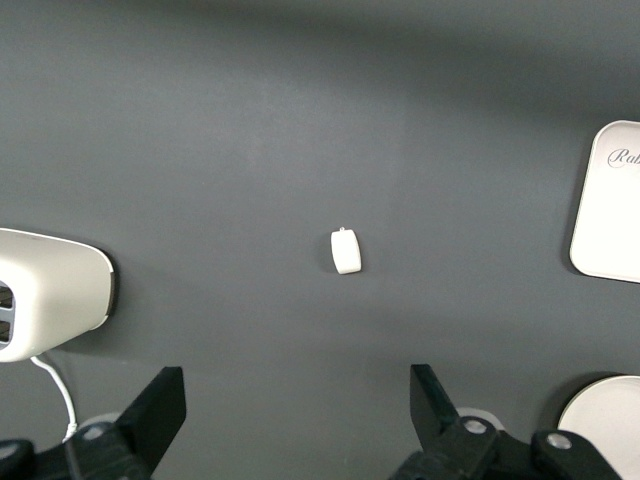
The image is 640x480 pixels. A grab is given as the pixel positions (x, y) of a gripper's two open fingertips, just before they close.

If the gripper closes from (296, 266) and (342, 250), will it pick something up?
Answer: No

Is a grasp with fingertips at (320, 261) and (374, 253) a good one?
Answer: Yes

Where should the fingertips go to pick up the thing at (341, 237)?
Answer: [[326, 253], [365, 247]]

